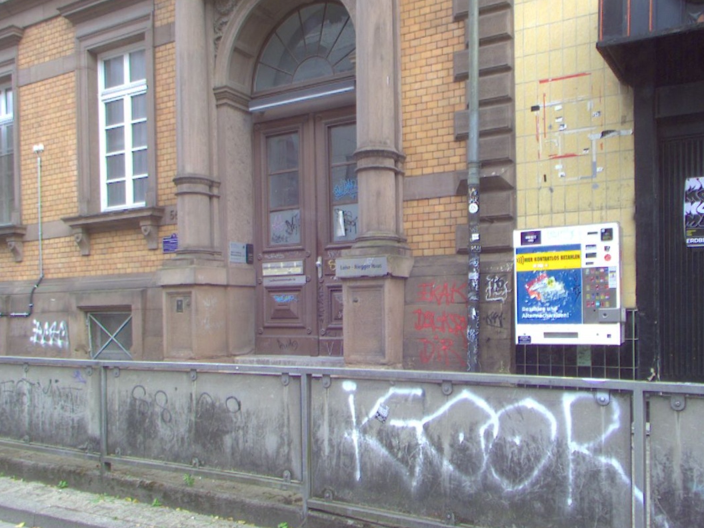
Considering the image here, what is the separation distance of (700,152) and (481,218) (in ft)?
6.67

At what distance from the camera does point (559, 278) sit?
19.1 feet

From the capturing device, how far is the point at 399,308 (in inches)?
267

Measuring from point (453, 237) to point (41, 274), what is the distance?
6809 millimetres

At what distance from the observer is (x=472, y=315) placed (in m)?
6.42

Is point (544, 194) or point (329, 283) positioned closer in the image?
point (544, 194)

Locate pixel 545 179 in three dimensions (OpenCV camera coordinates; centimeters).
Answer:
(189, -79, 644)

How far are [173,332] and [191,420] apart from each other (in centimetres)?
359

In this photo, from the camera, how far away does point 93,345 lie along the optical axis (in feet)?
31.3

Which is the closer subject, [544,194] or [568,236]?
[568,236]

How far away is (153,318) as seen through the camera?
8.78 metres

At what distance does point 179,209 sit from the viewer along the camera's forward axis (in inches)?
351

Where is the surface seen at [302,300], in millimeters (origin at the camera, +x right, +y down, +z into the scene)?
(-641, 456, 8439)

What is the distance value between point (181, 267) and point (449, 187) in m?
3.40

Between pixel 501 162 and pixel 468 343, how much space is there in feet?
5.80

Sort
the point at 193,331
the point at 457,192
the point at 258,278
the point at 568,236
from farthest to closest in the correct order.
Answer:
the point at 258,278
the point at 193,331
the point at 457,192
the point at 568,236

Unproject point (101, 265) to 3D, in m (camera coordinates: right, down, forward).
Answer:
(-3.64, 0.03, 9.69)

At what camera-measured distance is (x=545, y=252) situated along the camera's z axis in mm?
5871

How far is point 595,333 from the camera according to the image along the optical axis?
5642mm

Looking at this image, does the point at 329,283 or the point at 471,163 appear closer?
the point at 471,163

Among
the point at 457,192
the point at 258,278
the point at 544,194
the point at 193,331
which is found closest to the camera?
the point at 544,194

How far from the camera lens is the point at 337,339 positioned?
26.7ft

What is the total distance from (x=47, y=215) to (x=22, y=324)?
1.67 metres
